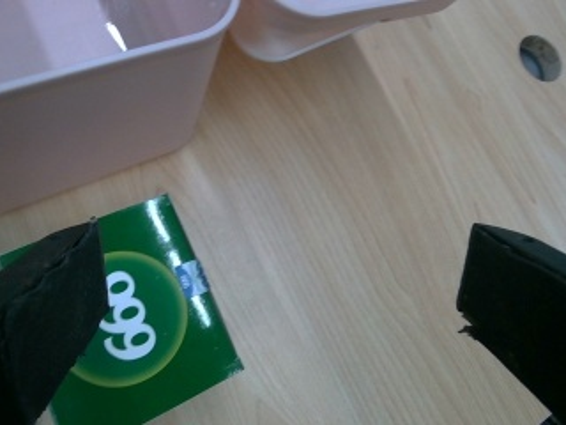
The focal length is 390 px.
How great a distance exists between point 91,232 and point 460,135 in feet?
1.080

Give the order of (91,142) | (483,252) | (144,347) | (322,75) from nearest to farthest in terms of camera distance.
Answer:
1. (483,252)
2. (144,347)
3. (91,142)
4. (322,75)

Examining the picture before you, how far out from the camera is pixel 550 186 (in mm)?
357

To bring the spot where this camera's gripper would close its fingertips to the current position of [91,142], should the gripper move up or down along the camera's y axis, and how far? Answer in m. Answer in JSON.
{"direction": "up", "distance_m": 0.041}

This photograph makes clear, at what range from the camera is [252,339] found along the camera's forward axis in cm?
24.4

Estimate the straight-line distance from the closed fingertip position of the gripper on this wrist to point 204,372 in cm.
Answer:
8.3

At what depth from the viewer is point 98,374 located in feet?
0.481

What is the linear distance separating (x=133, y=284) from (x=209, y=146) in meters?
0.133

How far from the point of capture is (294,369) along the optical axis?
24.8 centimetres

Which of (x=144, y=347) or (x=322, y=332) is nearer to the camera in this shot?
(x=144, y=347)

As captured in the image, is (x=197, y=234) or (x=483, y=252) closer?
(x=483, y=252)

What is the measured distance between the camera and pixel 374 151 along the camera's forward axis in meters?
0.308

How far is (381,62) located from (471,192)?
5.12 inches

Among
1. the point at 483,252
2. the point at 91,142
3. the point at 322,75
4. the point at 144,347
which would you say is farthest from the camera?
the point at 322,75

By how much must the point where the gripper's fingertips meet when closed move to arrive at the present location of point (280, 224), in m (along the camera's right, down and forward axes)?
(-0.001, 0.002, 0.156)

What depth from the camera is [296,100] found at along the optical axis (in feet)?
0.971

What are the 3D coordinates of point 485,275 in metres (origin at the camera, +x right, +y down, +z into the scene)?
(0.043, 0.013, 0.086)

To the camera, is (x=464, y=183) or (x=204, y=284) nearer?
(x=204, y=284)

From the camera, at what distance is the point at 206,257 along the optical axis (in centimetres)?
24.6

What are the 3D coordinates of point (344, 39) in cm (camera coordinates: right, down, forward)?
(5.0, -14.3, 32.4)

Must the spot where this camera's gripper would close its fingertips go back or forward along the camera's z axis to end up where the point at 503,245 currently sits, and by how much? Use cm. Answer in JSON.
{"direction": "back", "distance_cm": 3.1}

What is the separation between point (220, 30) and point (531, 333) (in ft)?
0.444

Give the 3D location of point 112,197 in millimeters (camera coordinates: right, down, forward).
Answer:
(-109, -10, 235)

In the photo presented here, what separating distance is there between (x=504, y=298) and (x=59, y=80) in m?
0.146

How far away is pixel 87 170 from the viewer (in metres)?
0.213

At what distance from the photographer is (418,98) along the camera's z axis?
0.334 m

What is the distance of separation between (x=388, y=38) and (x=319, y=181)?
5.99 inches
